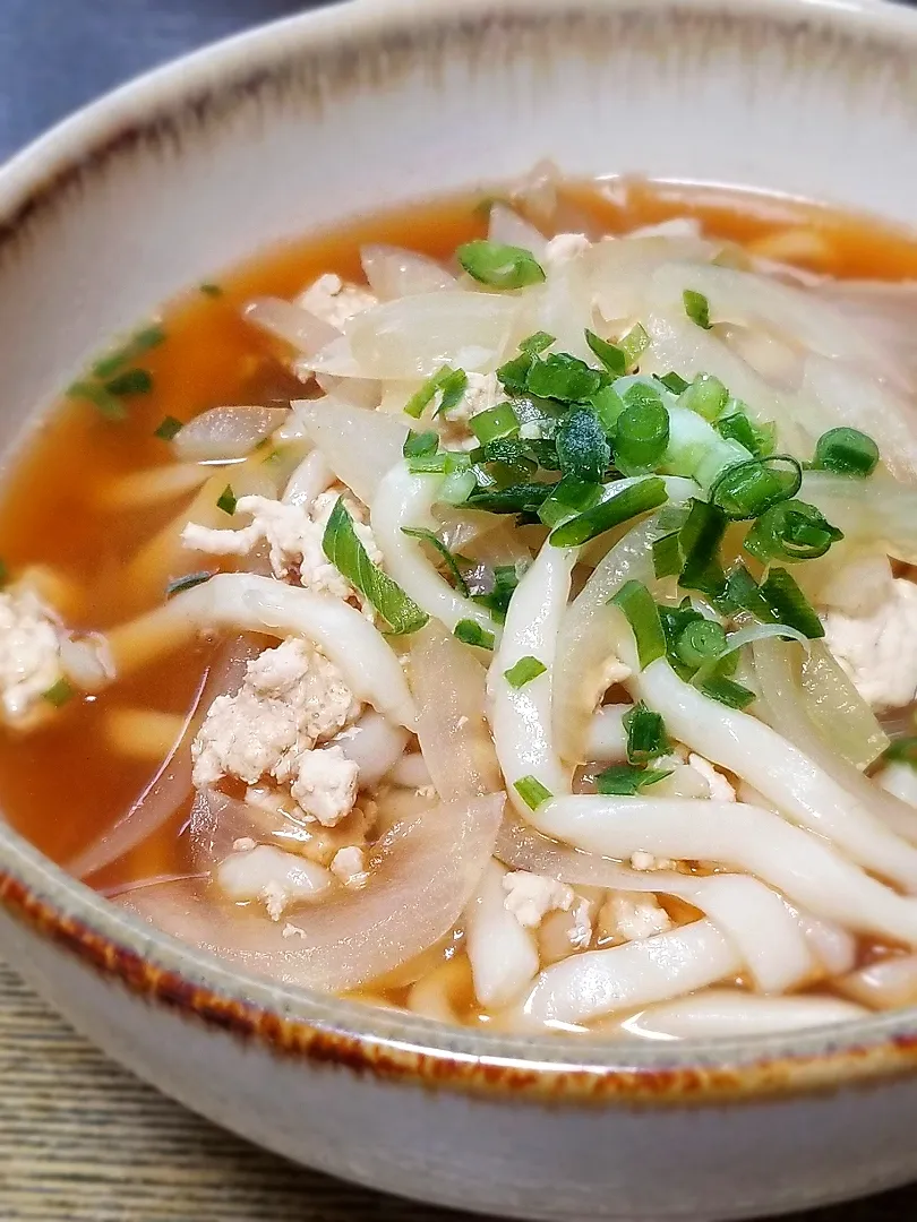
the thick white noodle at (280,622) depth (from camera)	29.0 cm
3D dist the green onion garnish at (368,575) to the thick white noodle at (280,622)	1.7 cm
deeper of the surface at (677,448) and the surface at (678,66)	The surface at (678,66)
